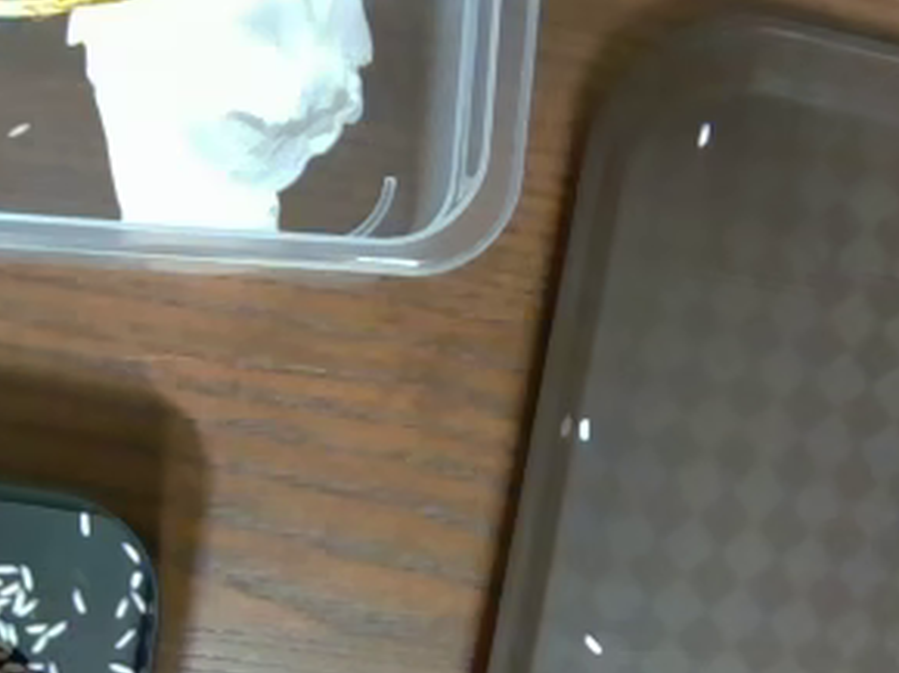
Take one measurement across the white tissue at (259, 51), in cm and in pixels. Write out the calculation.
Physical span ≈ 7.1 cm
Endpoints: (85, 51), (370, 51)
Span in the image = 370 − 85 = 285 px
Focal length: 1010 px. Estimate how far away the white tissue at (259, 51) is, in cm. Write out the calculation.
Distance = focal length × physical span ÷ span in the image = 1010 × 7.1 ÷ 285 = 25.2 cm
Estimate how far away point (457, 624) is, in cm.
28.2
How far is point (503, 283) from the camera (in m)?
0.280
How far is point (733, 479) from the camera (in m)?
0.285
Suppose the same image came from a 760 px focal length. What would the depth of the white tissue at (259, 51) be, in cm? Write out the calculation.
Distance = focal length × physical span ÷ span in the image = 760 × 7.1 ÷ 285 = 18.9 cm
